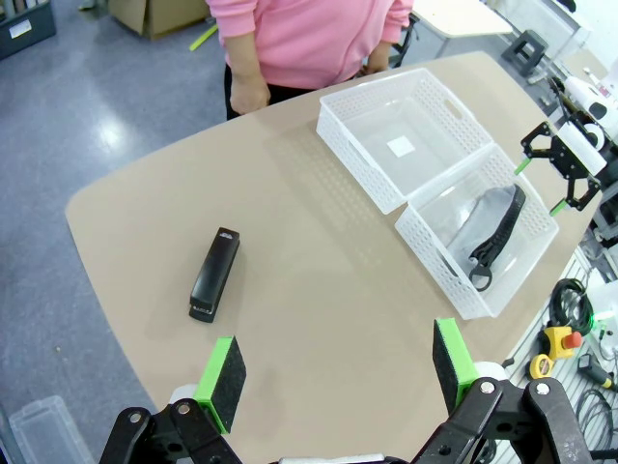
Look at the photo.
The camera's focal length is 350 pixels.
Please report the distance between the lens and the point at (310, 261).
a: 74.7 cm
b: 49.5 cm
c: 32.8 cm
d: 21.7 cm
b: 49.5 cm
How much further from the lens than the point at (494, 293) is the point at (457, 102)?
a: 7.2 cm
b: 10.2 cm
b: 10.2 cm
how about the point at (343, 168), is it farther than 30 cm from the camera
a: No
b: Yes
b: Yes
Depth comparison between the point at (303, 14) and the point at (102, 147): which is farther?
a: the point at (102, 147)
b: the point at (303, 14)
a: the point at (102, 147)
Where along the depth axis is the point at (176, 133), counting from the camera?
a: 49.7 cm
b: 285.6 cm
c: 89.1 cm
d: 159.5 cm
d: 159.5 cm
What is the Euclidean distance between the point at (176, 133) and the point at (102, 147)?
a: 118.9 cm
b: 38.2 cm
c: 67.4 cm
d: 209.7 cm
b: 38.2 cm
